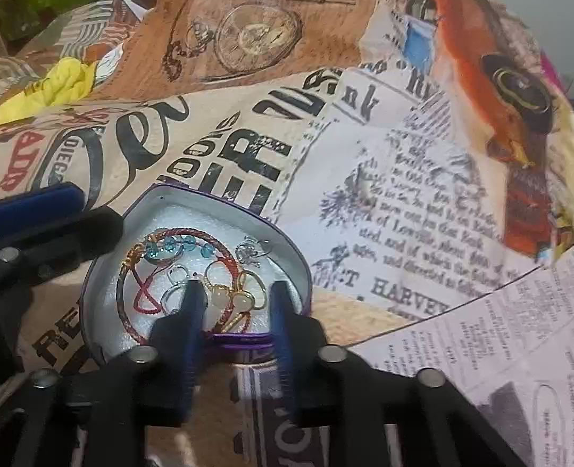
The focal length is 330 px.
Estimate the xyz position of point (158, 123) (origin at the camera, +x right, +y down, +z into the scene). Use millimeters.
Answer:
(-105, -91, 247)

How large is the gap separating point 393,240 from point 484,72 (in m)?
0.425

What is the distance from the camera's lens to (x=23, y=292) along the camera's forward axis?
0.214ft

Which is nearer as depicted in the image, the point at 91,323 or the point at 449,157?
the point at 91,323

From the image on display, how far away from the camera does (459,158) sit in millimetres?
218

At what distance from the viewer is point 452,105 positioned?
30.5 cm

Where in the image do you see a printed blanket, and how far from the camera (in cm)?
(427, 178), 20.7 cm

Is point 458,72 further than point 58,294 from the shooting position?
Yes

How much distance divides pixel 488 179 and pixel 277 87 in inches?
7.18

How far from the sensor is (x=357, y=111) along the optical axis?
255 mm

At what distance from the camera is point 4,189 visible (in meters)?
0.192

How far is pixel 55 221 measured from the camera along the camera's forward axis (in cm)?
9.1

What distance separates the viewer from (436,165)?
0.212 meters

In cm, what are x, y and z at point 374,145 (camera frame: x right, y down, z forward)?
(6.2, -5.9, 21.5)

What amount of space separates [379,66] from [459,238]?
0.706 feet

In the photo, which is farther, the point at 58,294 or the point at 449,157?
the point at 449,157

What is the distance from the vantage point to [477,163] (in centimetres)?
21.9

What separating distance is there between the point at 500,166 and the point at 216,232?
0.227 m
